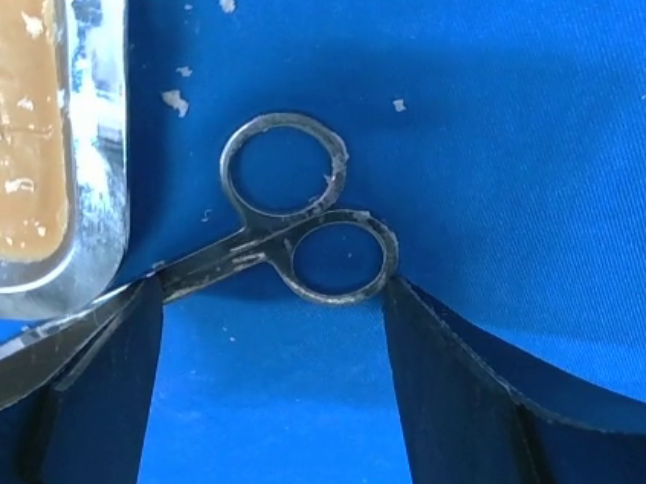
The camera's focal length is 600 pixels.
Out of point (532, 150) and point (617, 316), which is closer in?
Point (532, 150).
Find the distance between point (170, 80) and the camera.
122 mm.
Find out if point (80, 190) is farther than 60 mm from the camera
Yep.
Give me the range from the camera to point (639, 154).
127 mm.
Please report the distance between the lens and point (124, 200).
133 mm.
